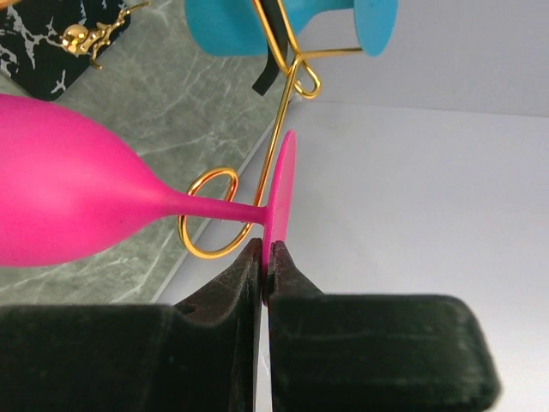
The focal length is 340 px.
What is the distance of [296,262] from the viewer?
1.612 feet

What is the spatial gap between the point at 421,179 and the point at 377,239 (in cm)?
11.2

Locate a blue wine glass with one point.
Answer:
[250,21]

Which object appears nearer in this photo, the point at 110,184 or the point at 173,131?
the point at 110,184

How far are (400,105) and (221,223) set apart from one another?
0.369m

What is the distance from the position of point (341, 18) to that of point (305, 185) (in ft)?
0.872

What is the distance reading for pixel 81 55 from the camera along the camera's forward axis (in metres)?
0.339

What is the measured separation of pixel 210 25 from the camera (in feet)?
0.983

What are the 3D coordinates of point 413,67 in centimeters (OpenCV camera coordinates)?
(20.2, -20.8, 51.2)

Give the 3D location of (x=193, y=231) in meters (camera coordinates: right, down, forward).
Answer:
(-0.141, 0.045, 0.543)

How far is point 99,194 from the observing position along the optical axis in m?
0.139

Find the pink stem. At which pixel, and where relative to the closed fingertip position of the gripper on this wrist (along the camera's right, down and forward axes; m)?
(219,209), offset (-0.025, -0.014, 0.002)

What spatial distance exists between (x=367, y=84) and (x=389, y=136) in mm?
103

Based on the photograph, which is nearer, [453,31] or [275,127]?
[275,127]

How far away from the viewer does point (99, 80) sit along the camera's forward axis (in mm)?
374

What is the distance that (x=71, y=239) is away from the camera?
0.141 metres

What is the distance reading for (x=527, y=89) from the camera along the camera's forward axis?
449 millimetres

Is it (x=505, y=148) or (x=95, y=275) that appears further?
(x=505, y=148)

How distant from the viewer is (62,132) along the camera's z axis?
138 mm
